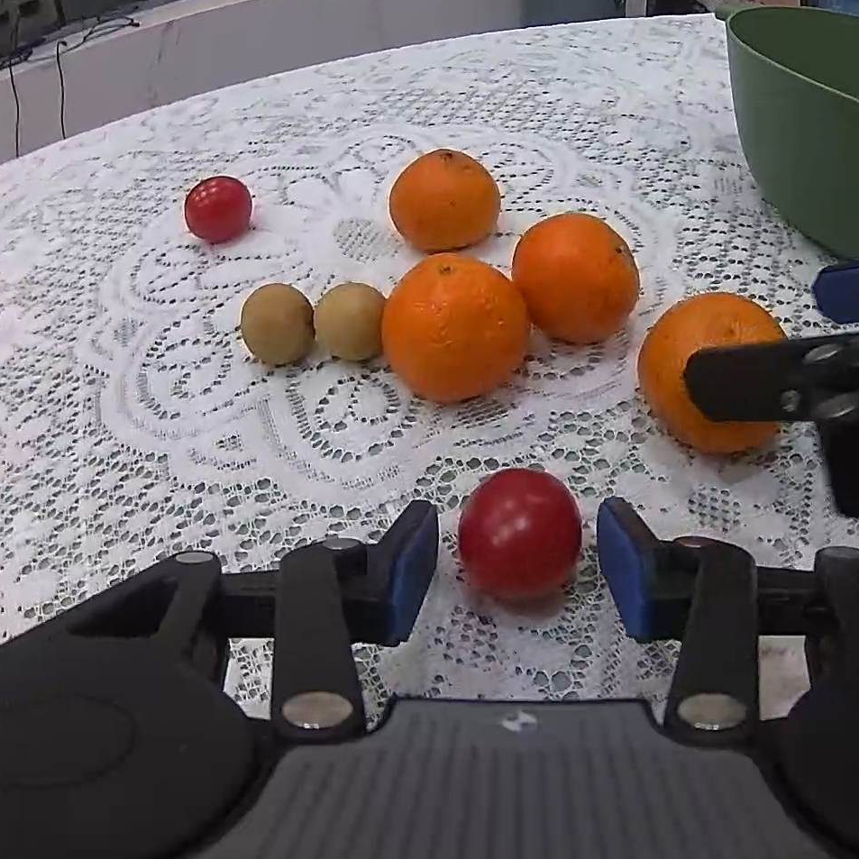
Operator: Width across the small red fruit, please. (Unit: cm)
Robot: 2.9 centimetres
